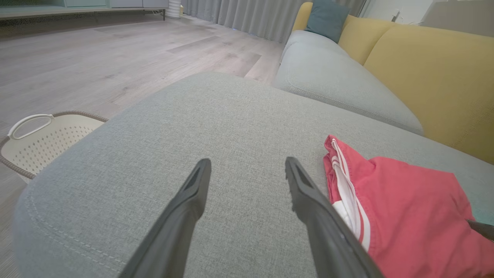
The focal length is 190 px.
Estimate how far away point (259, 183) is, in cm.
22.6
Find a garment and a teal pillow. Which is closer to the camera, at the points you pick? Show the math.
Garment: pixel (405, 208), depth ≈ 20.0 cm
Teal pillow: pixel (326, 19), depth ≈ 227.8 cm
Compare the depths: 20.0 < 227.8
Closer to the camera: garment
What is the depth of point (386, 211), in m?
0.197
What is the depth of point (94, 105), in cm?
84.5
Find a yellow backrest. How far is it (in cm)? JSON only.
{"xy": [424, 77], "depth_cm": 78.6}
